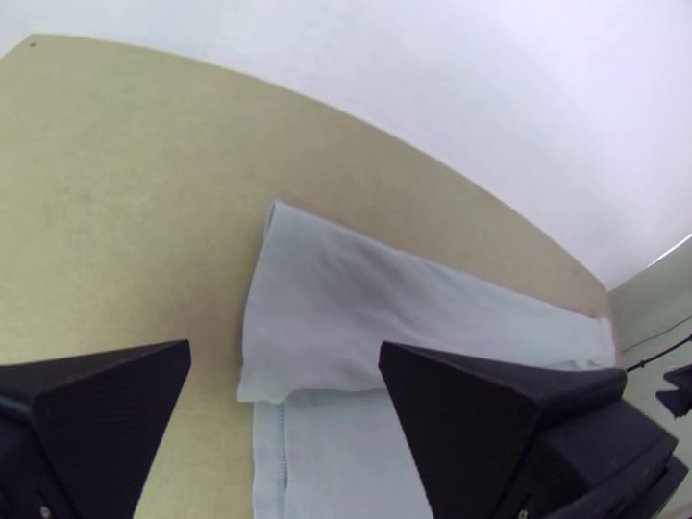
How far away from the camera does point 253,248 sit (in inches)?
7.69

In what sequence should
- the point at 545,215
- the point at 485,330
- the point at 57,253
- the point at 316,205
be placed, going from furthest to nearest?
the point at 545,215 > the point at 485,330 > the point at 316,205 > the point at 57,253

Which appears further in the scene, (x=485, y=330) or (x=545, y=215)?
(x=545, y=215)

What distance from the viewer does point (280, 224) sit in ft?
0.70

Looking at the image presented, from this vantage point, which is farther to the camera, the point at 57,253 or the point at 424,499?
the point at 424,499

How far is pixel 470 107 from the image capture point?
0.34 metres

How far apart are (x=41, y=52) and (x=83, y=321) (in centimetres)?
27.9

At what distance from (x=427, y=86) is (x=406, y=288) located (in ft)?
0.72

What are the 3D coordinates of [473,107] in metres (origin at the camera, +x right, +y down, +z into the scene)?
(0.154, -0.172, 0.335)

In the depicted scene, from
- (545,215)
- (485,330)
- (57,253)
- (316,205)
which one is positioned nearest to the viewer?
(57,253)

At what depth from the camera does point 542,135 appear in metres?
0.36

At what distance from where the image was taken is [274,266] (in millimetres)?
197

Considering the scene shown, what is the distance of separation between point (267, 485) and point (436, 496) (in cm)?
10.5

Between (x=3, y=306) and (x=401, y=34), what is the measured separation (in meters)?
0.37

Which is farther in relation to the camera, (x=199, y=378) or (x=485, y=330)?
(x=485, y=330)

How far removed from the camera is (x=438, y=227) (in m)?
0.31

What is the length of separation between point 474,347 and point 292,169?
0.687ft

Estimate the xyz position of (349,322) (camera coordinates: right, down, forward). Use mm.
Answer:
(3, 40, 208)

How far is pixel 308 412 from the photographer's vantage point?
167mm

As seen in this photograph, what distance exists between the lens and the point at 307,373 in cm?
17.7

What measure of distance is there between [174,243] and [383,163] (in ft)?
0.71

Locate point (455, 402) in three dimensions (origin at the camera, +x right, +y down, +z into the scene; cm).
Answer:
(2.7, 3.3, 7.0)

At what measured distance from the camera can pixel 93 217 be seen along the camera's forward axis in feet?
0.48
